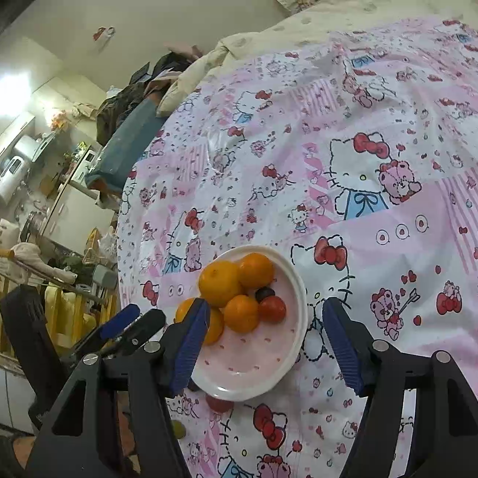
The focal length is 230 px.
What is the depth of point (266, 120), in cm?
40.7
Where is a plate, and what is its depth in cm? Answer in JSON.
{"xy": [239, 367], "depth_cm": 25.0}
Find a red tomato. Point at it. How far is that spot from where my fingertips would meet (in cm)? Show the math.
Where the fingertips would meet: pixel (268, 307), depth ~ 12.9 cm
Red tomato: pixel (271, 307), depth ~ 23.9 cm
Forward = object depth - fingertip depth = 23.9 - 12.9 = 11.0 cm
Right of the fingertips ~ 0.5 cm
Down from the fingertips ~ 3.1 cm
Distance = sqrt(forward**2 + right**2 + down**2) = sqrt(11.0**2 + 0.5**2 + 3.1**2) = 11.4 cm
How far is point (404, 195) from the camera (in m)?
0.208
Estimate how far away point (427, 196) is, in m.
0.187
